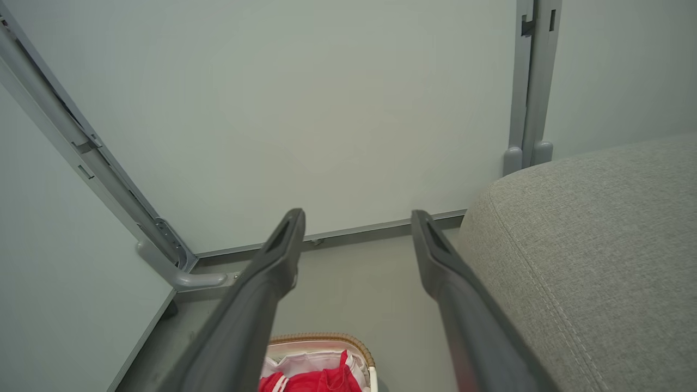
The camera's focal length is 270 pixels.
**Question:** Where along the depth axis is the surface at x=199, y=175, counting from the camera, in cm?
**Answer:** 68.5

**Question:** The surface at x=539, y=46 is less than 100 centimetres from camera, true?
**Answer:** Yes

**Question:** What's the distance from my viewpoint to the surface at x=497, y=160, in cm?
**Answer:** 62.7

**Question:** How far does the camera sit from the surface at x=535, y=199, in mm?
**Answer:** 309

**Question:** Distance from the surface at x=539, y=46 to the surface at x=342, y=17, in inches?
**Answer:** 14.9

